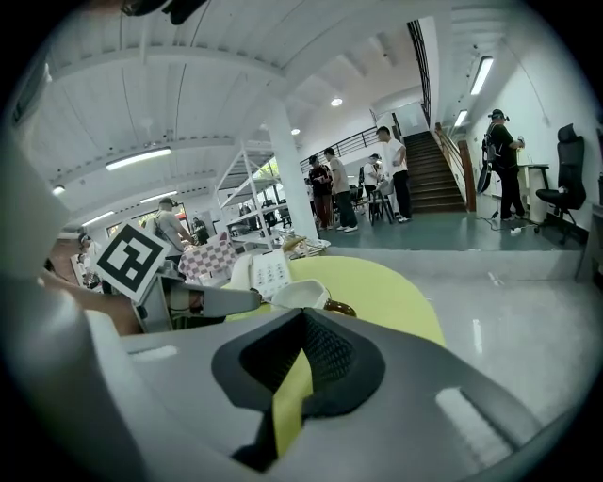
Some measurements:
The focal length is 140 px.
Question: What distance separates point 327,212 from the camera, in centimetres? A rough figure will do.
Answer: Approximately 293 cm.

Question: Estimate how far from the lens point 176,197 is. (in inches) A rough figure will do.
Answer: Point 176,197 sits about 165 in away.

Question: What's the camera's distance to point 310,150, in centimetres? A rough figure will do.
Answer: Roughly 638 cm.

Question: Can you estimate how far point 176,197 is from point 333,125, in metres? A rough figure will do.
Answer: I get 7.02 m.

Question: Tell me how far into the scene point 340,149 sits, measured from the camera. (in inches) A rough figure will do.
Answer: Somewhere near 216 in.

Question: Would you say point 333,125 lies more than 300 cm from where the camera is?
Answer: Yes

